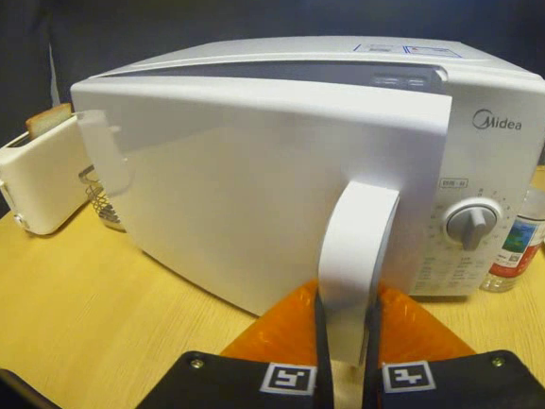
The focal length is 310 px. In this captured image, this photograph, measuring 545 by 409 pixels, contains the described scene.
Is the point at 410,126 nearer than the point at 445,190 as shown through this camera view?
Yes

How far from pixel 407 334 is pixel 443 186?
0.116m

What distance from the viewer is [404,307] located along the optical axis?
11.0cm

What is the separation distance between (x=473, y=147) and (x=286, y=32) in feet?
1.478

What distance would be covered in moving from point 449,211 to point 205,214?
6.11 inches

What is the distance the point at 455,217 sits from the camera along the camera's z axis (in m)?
0.177

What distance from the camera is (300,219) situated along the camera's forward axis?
0.140 metres

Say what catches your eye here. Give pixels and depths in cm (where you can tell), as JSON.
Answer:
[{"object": "round wooden table", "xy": [94, 320]}, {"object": "white microwave", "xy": [491, 122], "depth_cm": 12.9}, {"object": "clear bottle", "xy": [534, 207]}, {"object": "white toaster", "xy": [36, 174]}, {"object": "grey dial", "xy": [472, 222], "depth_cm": 17.3}]

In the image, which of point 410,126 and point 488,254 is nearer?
point 410,126

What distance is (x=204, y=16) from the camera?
0.492 meters

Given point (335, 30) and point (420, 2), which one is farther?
point (335, 30)

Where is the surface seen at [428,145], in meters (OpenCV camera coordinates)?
(0.051, -0.021, 0.091)

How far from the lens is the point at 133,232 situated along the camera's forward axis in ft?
1.101

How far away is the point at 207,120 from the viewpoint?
133mm

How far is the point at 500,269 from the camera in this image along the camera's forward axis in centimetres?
23.2

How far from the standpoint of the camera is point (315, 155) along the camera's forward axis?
0.113m

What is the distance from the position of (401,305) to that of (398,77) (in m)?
0.134

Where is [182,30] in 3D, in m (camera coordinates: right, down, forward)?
(-0.210, -0.389, 0.526)
